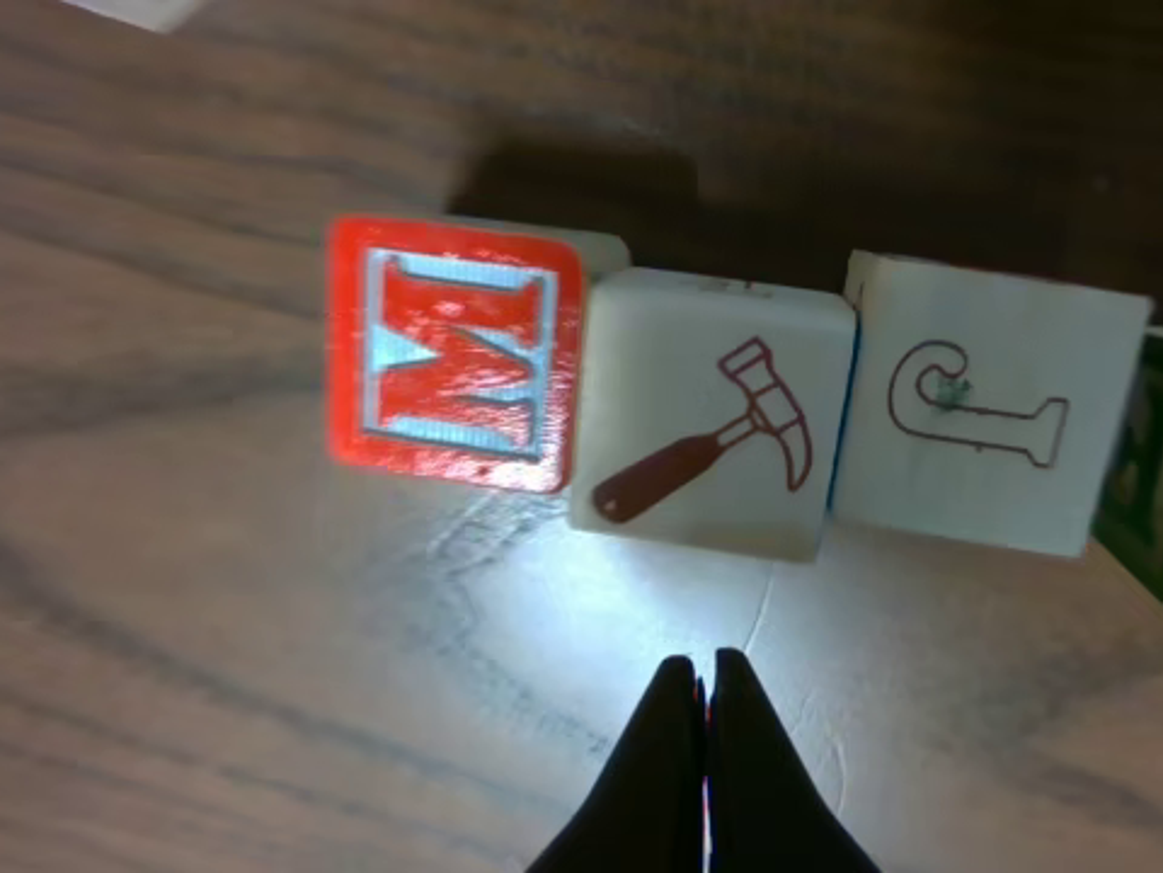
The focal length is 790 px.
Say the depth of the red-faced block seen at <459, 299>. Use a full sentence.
Looking through the camera, the red-faced block seen at <459, 299> is about 0.089 meters away.
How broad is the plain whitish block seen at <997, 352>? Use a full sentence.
The plain whitish block seen at <997, 352> is roughly 0.028 meters across.
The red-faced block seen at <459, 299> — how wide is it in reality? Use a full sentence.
A grasp on the red-faced block seen at <459, 299> requires a jaw opening of about 0.029 meters.
